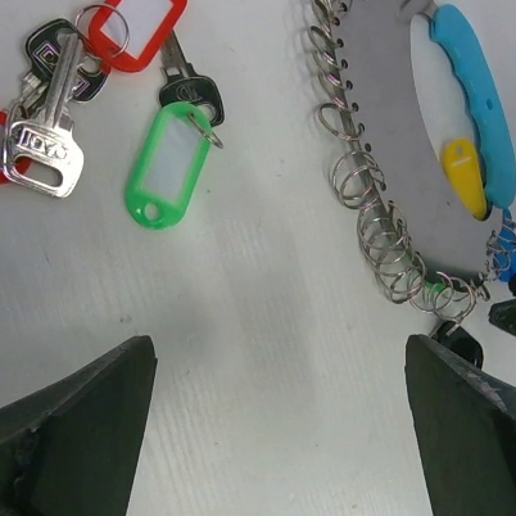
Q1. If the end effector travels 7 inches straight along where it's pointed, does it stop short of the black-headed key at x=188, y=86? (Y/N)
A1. N

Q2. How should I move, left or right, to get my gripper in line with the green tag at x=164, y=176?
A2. left

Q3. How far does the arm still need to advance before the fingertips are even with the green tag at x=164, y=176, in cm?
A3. approx. 6.4 centimetres

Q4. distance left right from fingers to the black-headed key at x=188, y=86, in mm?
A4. left by 33 millimetres

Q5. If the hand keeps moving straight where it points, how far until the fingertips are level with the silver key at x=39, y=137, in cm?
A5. approx. 5.2 centimetres

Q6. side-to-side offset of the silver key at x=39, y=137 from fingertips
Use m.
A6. left by 0.073 metres

